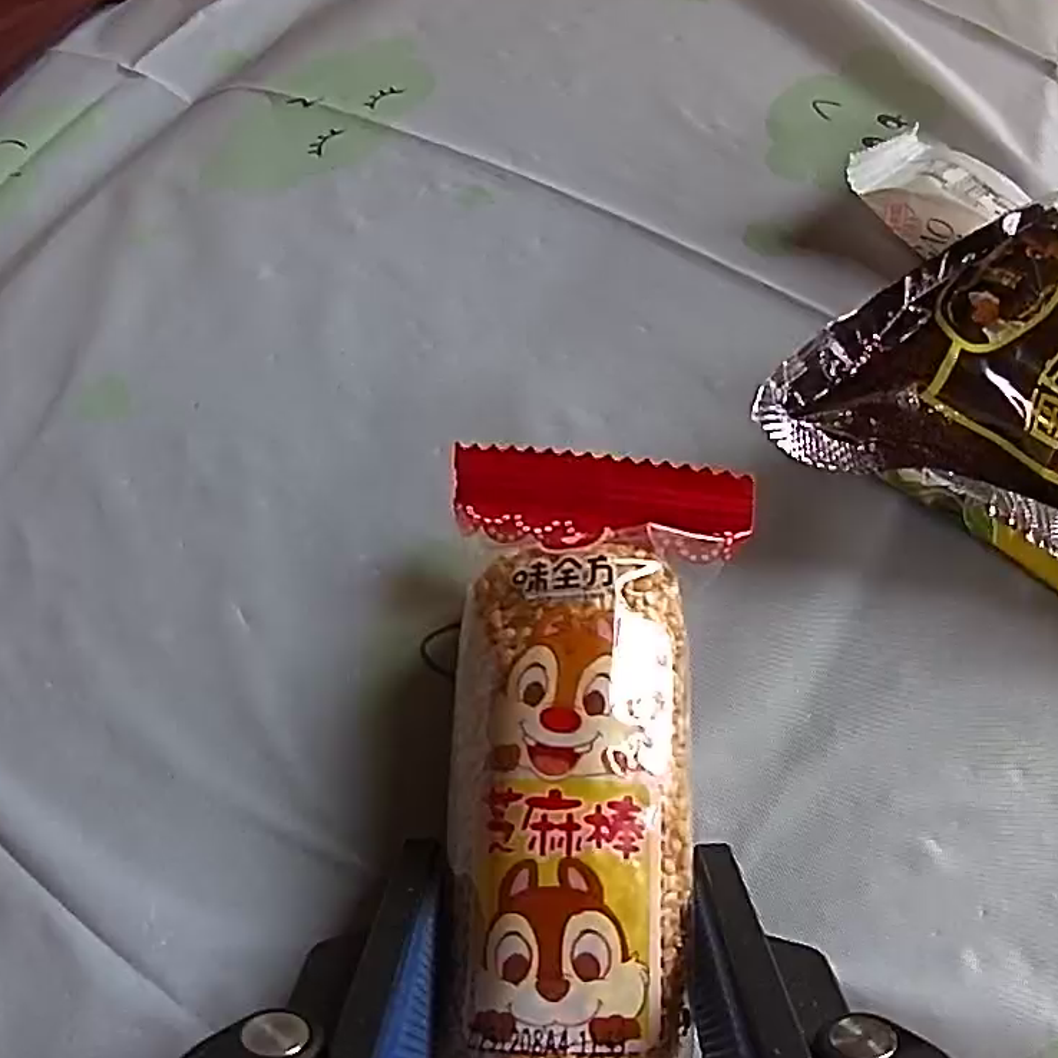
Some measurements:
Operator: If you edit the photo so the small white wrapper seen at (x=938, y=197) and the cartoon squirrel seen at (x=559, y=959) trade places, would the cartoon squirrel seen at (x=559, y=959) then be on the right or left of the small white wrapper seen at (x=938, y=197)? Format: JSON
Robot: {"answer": "right"}
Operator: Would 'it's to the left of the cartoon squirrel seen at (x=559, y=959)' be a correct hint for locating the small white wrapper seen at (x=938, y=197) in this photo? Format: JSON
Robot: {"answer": "no"}
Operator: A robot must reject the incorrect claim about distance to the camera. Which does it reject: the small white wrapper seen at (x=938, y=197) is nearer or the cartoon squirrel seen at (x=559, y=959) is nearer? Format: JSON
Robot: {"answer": "the small white wrapper is nearer"}
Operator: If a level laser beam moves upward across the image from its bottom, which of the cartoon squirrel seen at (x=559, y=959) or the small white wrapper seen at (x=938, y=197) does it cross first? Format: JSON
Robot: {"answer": "the cartoon squirrel"}
